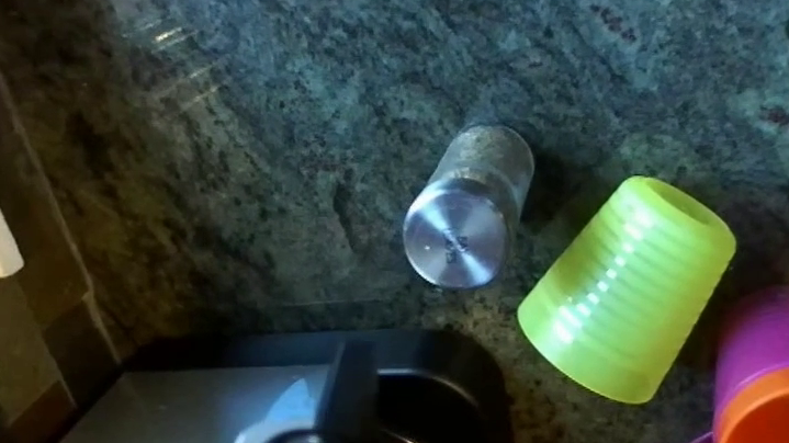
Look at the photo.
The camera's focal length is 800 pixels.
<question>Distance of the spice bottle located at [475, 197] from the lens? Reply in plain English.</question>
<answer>The distance between the camera and the spice bottle located at [475, 197] comes out to 31.6 centimeters.</answer>
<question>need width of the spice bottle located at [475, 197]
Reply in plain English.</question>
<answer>The spice bottle located at [475, 197] measures 4.1 centimeters across.</answer>
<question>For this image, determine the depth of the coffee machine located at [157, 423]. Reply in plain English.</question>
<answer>The z-distance from the camera to the coffee machine located at [157, 423] is 41.7 centimeters.</answer>
